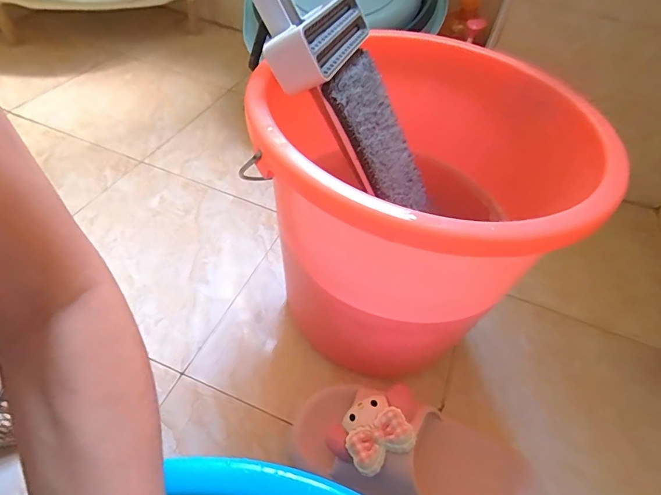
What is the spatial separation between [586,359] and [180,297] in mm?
557

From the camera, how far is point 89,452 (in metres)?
0.21

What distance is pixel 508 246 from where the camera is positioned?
252 mm

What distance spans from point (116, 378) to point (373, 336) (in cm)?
24.3

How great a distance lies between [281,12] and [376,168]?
0.510 feet

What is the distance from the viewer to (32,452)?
216 millimetres

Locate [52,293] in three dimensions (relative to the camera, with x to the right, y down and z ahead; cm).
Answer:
(-14.1, 2.3, 20.4)

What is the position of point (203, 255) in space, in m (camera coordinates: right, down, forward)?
(-0.189, 0.013, 0.603)

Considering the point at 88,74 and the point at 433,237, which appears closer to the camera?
the point at 433,237

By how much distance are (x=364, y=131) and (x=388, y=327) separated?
0.18 metres

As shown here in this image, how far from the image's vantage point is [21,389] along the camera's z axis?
218mm

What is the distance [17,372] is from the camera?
22.0 cm

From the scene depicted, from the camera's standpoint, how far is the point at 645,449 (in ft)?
1.54

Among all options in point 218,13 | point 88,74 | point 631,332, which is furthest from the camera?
point 218,13

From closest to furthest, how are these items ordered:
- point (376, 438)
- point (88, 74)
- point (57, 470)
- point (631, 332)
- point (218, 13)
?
point (57, 470), point (376, 438), point (631, 332), point (88, 74), point (218, 13)

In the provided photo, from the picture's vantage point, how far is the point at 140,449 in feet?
0.74

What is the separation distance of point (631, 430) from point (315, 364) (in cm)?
38.5

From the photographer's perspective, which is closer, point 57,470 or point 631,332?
point 57,470

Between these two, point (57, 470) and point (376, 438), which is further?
point (376, 438)

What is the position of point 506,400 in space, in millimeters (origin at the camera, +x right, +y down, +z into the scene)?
(209, 182, 478)

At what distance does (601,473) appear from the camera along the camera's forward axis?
0.44 meters

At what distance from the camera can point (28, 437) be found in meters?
0.22

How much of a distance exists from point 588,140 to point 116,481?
17.74 inches
